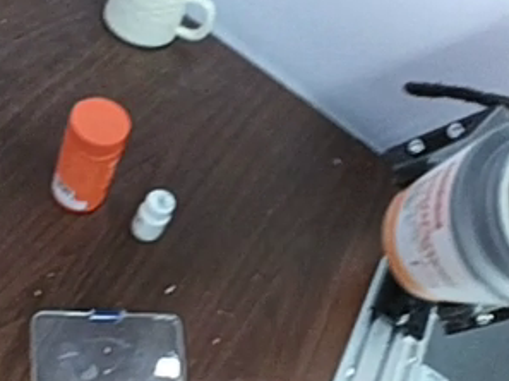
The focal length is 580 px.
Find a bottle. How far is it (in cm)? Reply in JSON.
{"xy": [98, 131], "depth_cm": 45.6}
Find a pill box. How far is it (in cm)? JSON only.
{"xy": [108, 369], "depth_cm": 43.7}
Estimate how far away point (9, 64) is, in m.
0.579
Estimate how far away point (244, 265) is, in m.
0.584
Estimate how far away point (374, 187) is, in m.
0.756
